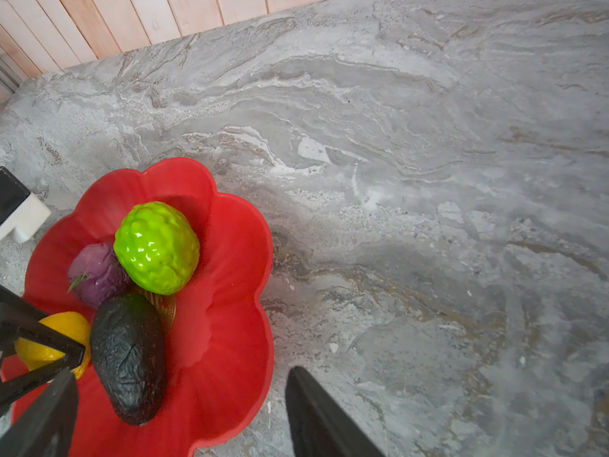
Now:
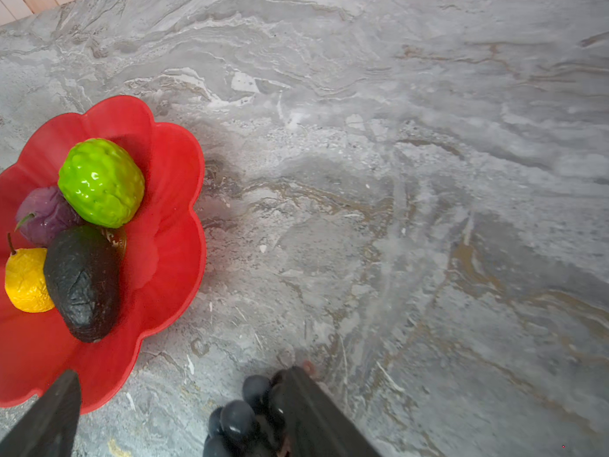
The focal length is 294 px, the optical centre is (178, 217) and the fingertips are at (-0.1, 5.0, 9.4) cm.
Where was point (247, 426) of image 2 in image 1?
out of view
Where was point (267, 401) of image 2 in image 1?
out of view
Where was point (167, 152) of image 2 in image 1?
[227, 223]
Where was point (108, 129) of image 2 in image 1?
[165, 188]
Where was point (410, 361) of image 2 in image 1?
out of view
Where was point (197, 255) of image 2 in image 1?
[264, 355]
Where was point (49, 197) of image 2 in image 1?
[102, 256]
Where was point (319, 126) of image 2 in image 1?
[403, 210]
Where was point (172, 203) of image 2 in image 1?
[229, 277]
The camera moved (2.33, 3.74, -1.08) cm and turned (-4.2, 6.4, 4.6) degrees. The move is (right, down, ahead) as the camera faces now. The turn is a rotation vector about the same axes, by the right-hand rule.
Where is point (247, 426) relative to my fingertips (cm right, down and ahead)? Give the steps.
Match in image 1: out of view, so can't triangulate
Estimated depth ≈ 14.5 cm
Right of the camera ≈ 3.5 cm
Down from the camera ≈ 9.7 cm
Offset = (right, down, depth) − fingertips = (3.5, 9.7, 14.5) − (-0.1, 5.0, 9.4) = (3.6, 4.7, 5.1) cm
Would closing now pinch that exact spot? no
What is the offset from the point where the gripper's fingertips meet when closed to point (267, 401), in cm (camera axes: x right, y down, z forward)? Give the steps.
Match in image 1: out of view, so can't triangulate
Estimated depth ≈ 15.9 cm
Right of the camera ≈ 4.9 cm
Down from the camera ≈ 9.4 cm
Offset = (right, down, depth) − fingertips = (4.9, 9.4, 15.9) − (-0.1, 5.0, 9.4) = (5.0, 4.4, 6.5) cm
Would closing now pinch that exact spot? no
